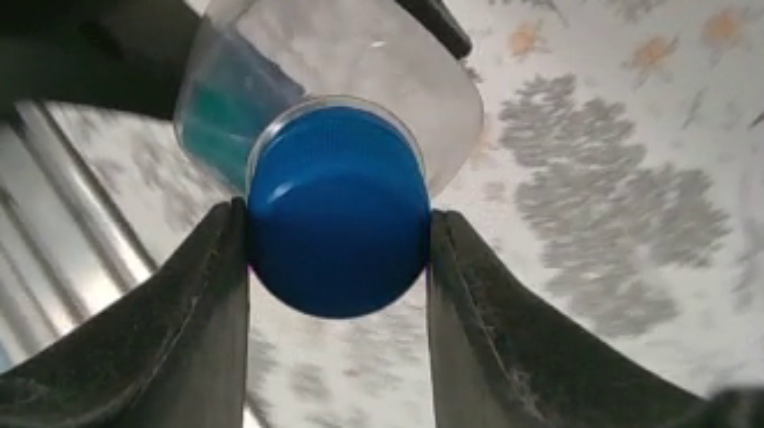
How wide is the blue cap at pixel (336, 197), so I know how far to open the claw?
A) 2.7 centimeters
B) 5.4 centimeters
A)

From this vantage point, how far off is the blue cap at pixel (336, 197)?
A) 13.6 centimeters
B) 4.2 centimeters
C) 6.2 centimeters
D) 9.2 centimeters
A)

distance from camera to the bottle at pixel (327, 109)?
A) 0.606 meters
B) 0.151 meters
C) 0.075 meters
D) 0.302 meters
B)

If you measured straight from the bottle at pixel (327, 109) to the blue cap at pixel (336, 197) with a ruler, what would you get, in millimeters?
20 millimeters

